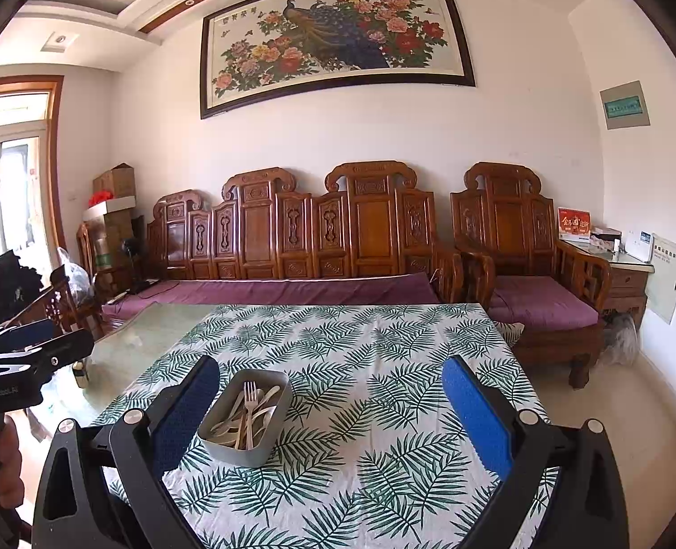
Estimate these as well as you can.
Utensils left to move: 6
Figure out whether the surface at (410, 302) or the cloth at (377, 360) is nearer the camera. the cloth at (377, 360)
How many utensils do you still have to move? I still have 6 utensils to move.
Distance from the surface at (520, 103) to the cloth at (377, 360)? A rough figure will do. 1756 mm
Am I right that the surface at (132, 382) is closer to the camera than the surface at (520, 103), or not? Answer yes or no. yes
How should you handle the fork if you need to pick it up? Grip it gently by the handle and lift it slowly so that the other utensils aren't knocked about.
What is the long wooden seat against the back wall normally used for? Sitting on
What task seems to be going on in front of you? Utensils in a grey container on the table seem to be getting handled or sorted with the gripper.
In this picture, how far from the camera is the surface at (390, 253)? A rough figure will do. 1513 mm
